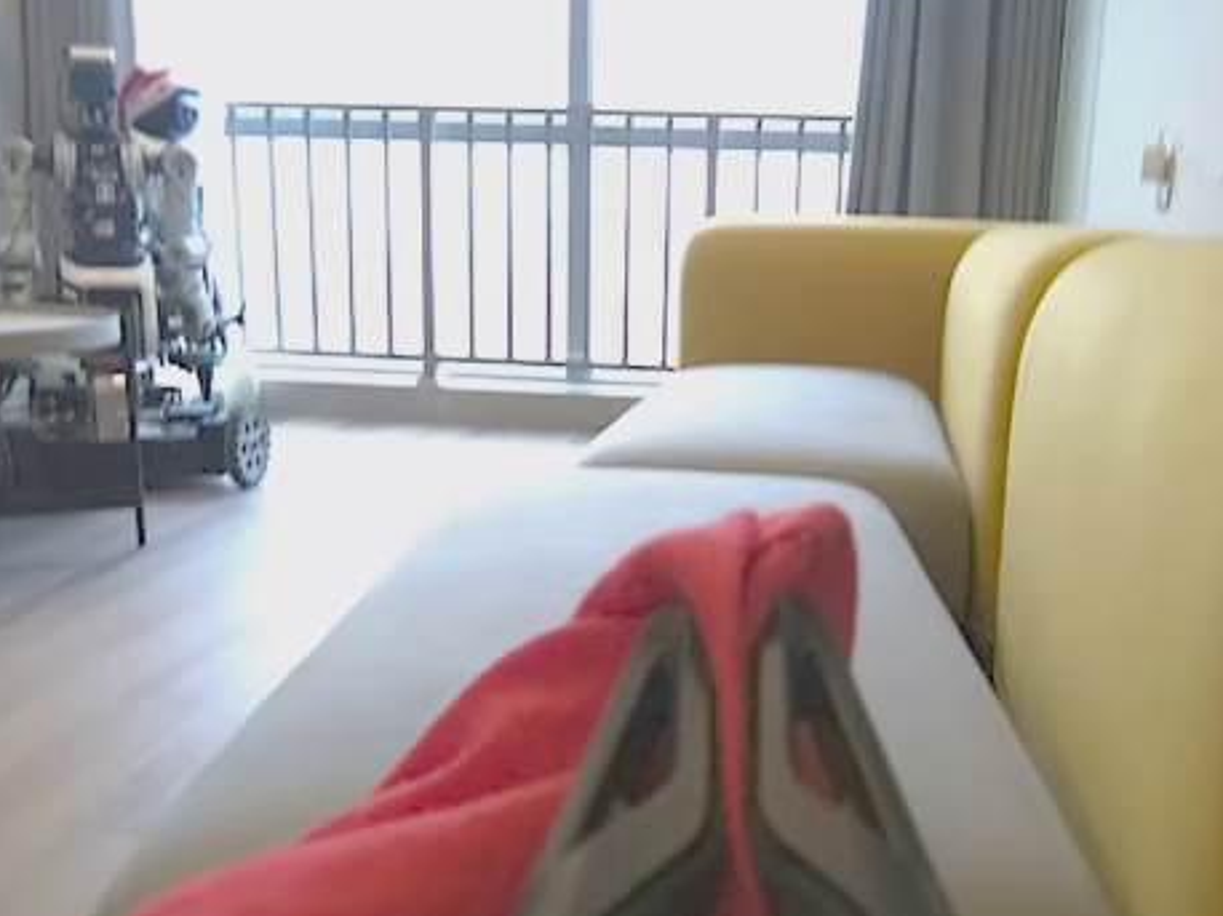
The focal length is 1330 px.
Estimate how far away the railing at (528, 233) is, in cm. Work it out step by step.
True size ≈ 69.0 cm
Endpoints: (525, 369), (531, 110)
Apparent size = √((531 − 525)² + (369 − 110)²) = 259 px
Depth = focal length × true size ÷ apparent size = 1330 × 69.0 ÷ 259 = 354.3 cm
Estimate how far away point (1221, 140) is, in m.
1.76
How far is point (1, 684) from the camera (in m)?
1.75
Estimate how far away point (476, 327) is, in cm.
359.4
